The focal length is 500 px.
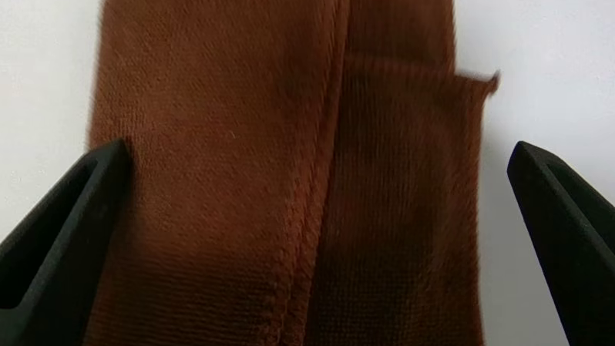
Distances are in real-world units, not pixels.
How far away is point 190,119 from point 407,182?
55 millimetres

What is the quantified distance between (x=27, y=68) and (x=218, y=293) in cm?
10.8

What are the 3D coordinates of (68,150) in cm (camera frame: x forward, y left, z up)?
(15.2, 7.5, 0.7)

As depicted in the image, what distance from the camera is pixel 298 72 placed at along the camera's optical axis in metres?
0.12

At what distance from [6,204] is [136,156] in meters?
0.06

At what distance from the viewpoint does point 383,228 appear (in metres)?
0.12

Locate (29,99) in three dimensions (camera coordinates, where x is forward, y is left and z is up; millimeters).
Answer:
(152, 88, 23)

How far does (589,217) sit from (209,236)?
0.07 metres

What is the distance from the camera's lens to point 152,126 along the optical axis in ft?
0.38

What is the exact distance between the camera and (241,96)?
119mm

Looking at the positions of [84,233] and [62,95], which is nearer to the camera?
[84,233]

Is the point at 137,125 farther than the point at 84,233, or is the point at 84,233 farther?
the point at 137,125

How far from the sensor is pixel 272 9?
0.12 m

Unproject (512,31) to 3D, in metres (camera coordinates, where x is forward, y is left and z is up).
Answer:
(0.201, -0.079, 0.055)

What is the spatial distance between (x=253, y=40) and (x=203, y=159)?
3.3 cm

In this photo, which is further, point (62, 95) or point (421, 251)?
point (62, 95)

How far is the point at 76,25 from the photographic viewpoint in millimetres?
162

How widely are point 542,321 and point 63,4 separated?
0.639 ft

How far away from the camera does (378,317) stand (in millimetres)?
118

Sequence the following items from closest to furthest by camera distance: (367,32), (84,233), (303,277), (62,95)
1. (84,233)
2. (303,277)
3. (367,32)
4. (62,95)

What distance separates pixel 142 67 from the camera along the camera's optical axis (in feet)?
0.40

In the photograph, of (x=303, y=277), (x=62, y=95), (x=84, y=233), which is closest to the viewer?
(x=84, y=233)

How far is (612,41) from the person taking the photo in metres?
0.21
